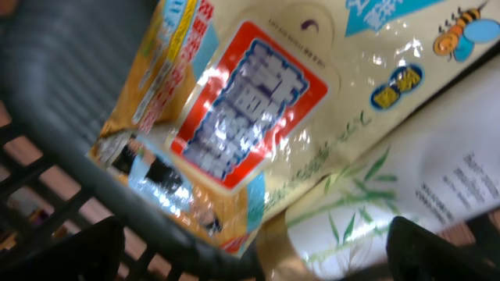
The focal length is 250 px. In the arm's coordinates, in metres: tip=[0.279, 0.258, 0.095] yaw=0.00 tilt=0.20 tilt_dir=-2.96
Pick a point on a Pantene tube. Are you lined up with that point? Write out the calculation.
Pantene tube: pixel (424, 179)
Spot straight below the gripper: (264, 170)
Error right in the image ≈ 0.073 m
Error up in the image ≈ 0.006 m, after correcting for the viewing angle (in raw pixels, the point is below the landing spot)
Image right, in the arm's axes = (cos(yaw), sin(yaw)) = (cos(0.00), sin(0.00)) = (1.000, 0.000)
Image up, in the arm's axes = (-sin(yaw), cos(yaw)) = (0.000, 1.000)
Move = error right * image right + error up * image up = 0.073 * (1.000, 0.000) + 0.006 * (0.000, 1.000) = (0.073, 0.006) m
New position = tip + move = (0.279, 0.258) + (0.073, 0.006) = (0.352, 0.264) m
Length of the move = sqrt(0.073^2 + 0.006^2) = 0.073 m
Lined up (within 0.02 m)? 0.073 >= 0.02, so no
